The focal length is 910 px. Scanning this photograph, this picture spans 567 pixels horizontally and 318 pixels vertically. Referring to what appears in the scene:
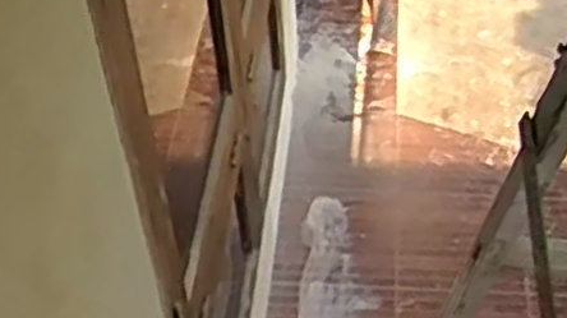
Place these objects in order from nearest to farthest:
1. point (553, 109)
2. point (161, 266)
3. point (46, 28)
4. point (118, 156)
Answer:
point (553, 109) → point (46, 28) → point (118, 156) → point (161, 266)

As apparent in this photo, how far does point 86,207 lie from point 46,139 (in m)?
0.14

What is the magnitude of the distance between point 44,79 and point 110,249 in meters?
0.30

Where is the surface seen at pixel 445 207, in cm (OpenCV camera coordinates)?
(52.1, 15.7, 291.6)

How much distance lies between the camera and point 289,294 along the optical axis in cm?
268.1

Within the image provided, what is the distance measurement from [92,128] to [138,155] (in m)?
0.17

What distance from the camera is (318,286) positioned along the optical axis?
2701mm

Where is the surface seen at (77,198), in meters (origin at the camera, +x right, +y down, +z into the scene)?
(-0.227, 0.043, 1.039)

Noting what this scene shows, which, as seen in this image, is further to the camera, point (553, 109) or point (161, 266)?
point (161, 266)

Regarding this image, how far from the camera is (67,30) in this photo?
3.270ft

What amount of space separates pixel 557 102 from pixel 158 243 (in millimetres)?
892

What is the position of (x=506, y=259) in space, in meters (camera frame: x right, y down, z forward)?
(0.192, 0.087, 0.776)

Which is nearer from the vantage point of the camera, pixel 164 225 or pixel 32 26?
pixel 32 26

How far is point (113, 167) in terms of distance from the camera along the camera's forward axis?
1162mm

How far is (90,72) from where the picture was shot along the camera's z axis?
1067mm

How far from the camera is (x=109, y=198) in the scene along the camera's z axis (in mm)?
1166

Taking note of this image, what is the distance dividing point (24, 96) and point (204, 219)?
0.92 meters

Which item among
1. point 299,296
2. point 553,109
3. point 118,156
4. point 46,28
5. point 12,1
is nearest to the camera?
point 553,109

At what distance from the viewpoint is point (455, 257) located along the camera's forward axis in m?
2.76

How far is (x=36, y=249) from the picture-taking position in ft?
3.07

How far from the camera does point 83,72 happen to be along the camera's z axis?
1049mm

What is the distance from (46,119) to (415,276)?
191.1 cm

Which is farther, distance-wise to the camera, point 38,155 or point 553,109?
point 38,155
